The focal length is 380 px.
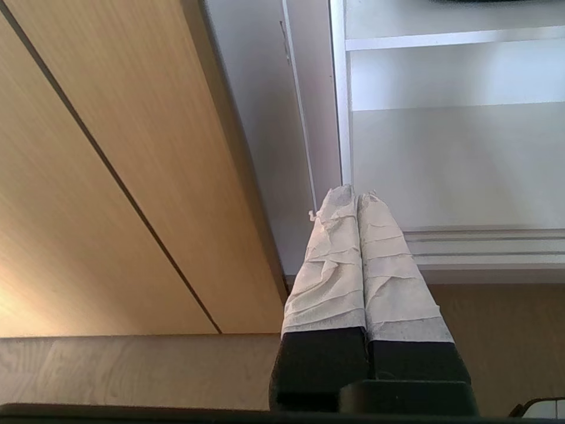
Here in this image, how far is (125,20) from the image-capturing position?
355 millimetres

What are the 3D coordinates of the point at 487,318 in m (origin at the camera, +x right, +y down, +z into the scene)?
(0.441, 0.229, 0.788)

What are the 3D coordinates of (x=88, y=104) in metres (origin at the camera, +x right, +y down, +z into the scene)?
(-0.201, -0.112, 0.420)

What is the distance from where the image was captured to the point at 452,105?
1.135m

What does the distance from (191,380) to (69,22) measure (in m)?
0.679

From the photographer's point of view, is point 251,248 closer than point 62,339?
Yes

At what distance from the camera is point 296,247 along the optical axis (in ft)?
2.561

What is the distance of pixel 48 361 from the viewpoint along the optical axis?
2.865ft

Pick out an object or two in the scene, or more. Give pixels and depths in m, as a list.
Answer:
- brown floor (556, 335): 0.739 m
- light wooden door (86, 176): 0.501 m
- bottom track (527, 247): 0.814 m

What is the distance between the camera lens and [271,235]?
0.626 meters

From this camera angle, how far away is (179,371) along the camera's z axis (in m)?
0.819

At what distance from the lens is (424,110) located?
113.7 cm

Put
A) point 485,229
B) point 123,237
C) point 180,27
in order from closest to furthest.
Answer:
point 180,27
point 123,237
point 485,229

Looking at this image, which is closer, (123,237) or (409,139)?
(123,237)

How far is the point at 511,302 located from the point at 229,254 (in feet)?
2.062

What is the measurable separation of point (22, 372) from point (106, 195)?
0.598 metres

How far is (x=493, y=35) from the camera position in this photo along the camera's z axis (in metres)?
0.539

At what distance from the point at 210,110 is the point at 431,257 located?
2.067 ft
